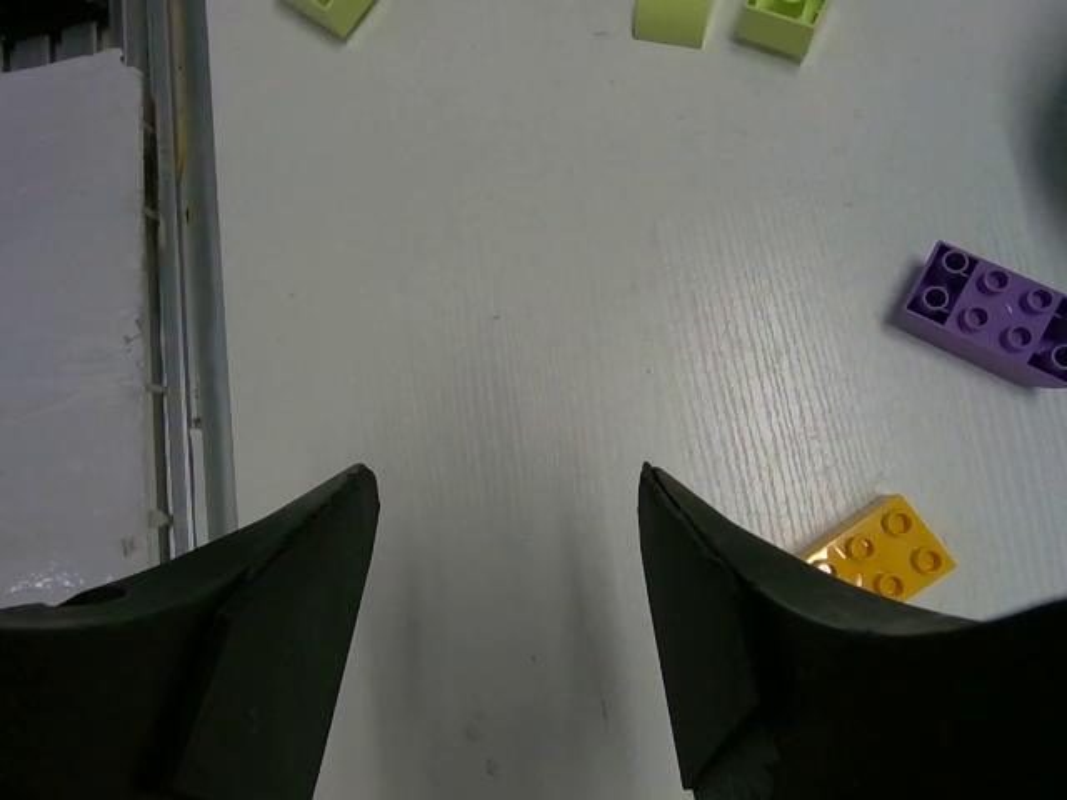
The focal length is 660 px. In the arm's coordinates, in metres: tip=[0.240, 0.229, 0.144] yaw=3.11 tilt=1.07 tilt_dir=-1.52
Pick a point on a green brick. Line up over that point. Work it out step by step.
Green brick: pixel (784, 25)
Going straight down, the gripper lands at: (563, 503)
Offset right in the image ≈ 0.096 m
Offset up in the image ≈ 0.197 m
Image right, in the arm's axes = (cos(yaw), sin(yaw)) = (cos(3.11), sin(3.11)) = (-1.000, 0.032)
Image up, in the arm's axes = (-sin(yaw), cos(yaw)) = (-0.032, -1.000)
Move = offset right · image right + offset up · image up = 0.096 · (-1.000, 0.032) + 0.197 · (-0.032, -1.000) = (-0.102, -0.194) m
New position = tip + move = (0.240, 0.229) + (-0.102, -0.194) = (0.138, 0.035) m
Length of the move = √((-0.102)² + (-0.194)²) = 0.219 m
Already lined up (within 0.02 m)? 0.219 ≥ 0.02, so no
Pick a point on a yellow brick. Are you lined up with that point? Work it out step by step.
Yellow brick: pixel (884, 550)
Going straight down, the gripper lands at: (563, 503)
Offset right in the image ≈ 0.121 m
Offset up in the image ≈ -0.018 m
Image right, in the arm's axes = (cos(yaw), sin(yaw)) = (cos(3.11), sin(3.11)) = (-1.000, 0.032)
Image up, in the arm's axes = (-sin(yaw), cos(yaw)) = (-0.032, -1.000)
Move = offset right · image right + offset up · image up = 0.121 · (-1.000, 0.032) + (-0.018) · (-0.032, -1.000) = (-0.120, 0.022) m
New position = tip + move = (0.240, 0.229) + (-0.120, 0.022) = (0.120, 0.251) m
Length of the move = √((-0.120)² + 0.022²) = 0.122 m
Lined up (within 0.02 m)? 0.122 ≥ 0.02, so no
